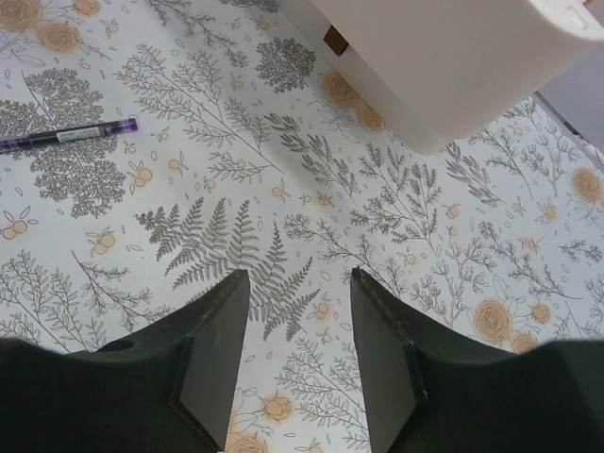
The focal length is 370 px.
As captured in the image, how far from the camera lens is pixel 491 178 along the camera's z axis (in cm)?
37.7

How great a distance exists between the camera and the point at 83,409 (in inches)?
1.76

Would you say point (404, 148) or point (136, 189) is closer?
point (136, 189)

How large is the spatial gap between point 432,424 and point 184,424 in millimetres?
46

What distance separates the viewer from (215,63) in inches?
13.25

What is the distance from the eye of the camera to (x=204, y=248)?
297 millimetres

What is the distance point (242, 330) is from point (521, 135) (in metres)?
0.399

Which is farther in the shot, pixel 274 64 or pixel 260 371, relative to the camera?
pixel 274 64

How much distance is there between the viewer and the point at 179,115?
0.318 m

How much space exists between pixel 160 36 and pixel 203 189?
15.0cm

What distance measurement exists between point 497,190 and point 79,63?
404 mm

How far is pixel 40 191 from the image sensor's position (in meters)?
0.279

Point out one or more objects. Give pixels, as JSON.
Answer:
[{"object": "brown handle", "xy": [335, 40]}]

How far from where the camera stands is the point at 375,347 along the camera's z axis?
0.331 ft

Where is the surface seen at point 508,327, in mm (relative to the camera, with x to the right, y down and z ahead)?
(191, 90, 342)

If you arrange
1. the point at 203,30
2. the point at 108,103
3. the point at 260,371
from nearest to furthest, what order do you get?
the point at 260,371
the point at 108,103
the point at 203,30

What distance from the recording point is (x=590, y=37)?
0.122 meters

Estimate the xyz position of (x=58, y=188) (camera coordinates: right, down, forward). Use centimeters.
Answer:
(-18.8, -3.3, 28.2)
